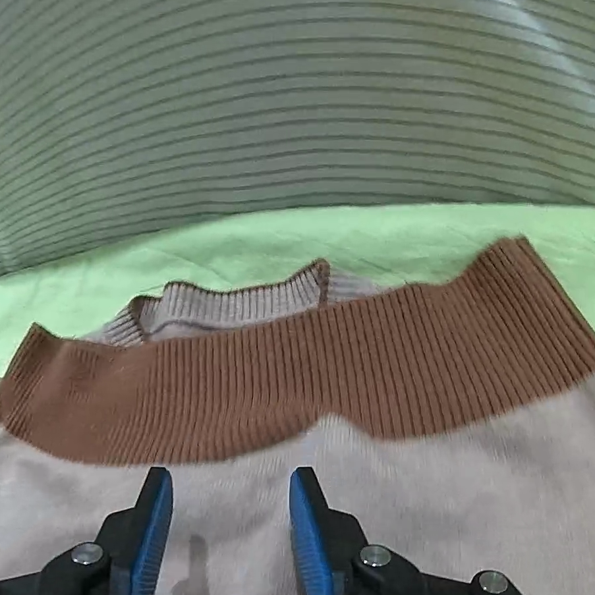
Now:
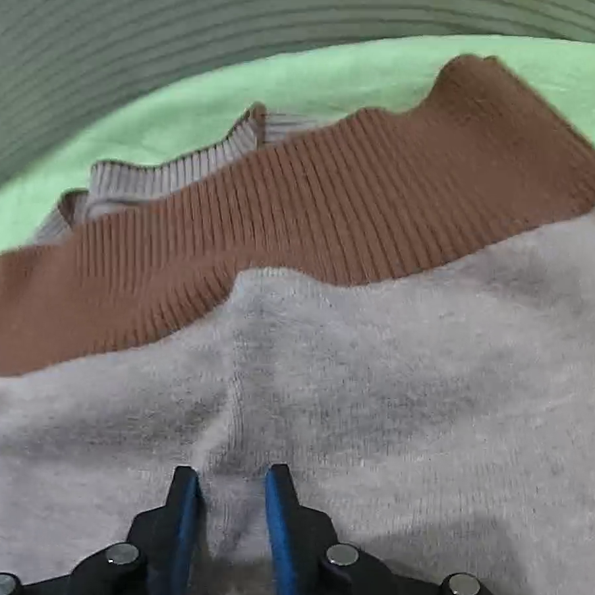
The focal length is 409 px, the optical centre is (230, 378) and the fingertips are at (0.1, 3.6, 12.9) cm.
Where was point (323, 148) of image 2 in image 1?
[374, 315]
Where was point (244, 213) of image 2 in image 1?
[304, 364]
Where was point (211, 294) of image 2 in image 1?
[270, 428]
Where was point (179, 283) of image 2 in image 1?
[243, 414]
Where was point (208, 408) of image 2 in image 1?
[262, 520]
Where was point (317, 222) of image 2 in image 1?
[363, 380]
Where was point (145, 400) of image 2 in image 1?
[211, 509]
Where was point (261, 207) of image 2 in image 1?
[319, 361]
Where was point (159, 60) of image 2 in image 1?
[232, 190]
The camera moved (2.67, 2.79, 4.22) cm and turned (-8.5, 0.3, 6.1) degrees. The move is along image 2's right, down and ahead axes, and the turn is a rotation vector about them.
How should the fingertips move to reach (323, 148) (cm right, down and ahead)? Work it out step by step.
Same point in image 1: (374, 315)
Lens distortion: too large to triangulate
Depth ≈ 14.4 cm
Right of the camera ≈ 3.8 cm
Down from the camera ≈ -9.4 cm
From the fingertips = (right, down, depth) − fingertips = (3.8, -9.4, 14.4) − (0.1, 3.6, 12.9) = (3.7, -13.0, 1.5) cm
Between the fingers? no
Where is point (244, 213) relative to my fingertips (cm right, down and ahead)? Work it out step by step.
Same point in image 1: (304, 364)
Lens distortion: too large to triangulate
Depth ≈ 15.0 cm
Right of the camera ≈ 0.5 cm
Down from the camera ≈ -6.5 cm
From the fingertips = (right, down, depth) − fingertips = (0.5, -6.5, 15.0) − (0.1, 3.6, 12.9) = (0.4, -10.1, 2.1) cm
Between the fingers? no
